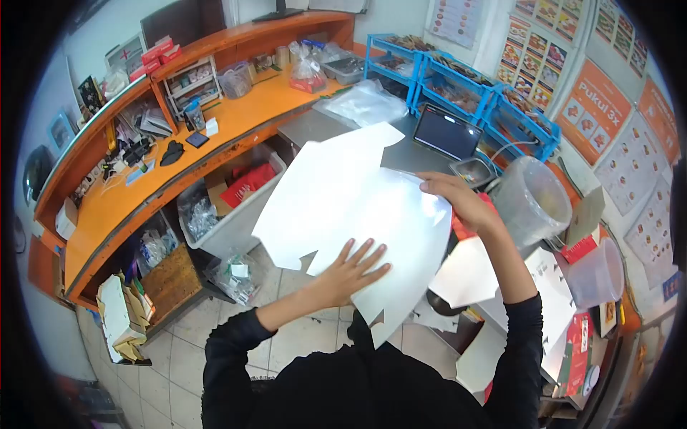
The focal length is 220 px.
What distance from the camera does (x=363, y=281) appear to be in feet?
1.148

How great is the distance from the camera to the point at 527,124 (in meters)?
0.536

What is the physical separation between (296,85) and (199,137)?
0.546 m

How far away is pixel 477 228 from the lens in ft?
0.843

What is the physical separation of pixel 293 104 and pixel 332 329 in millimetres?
1229

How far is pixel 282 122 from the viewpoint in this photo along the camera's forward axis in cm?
89.8

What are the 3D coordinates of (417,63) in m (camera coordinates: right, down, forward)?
(0.264, -0.602, 0.695)

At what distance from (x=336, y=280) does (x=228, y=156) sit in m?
0.780

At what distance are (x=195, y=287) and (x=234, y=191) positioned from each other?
554mm

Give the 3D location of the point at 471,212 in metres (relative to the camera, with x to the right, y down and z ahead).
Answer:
(0.148, -0.003, 0.242)

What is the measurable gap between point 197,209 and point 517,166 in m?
1.381

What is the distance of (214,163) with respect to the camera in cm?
78.7

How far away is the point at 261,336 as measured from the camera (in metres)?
0.311

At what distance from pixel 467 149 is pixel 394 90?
471mm

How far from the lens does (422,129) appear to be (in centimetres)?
78.2

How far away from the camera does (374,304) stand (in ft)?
1.105

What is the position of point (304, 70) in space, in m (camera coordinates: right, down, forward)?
(-0.228, -0.701, 0.879)

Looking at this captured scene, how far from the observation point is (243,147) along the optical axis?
0.841m
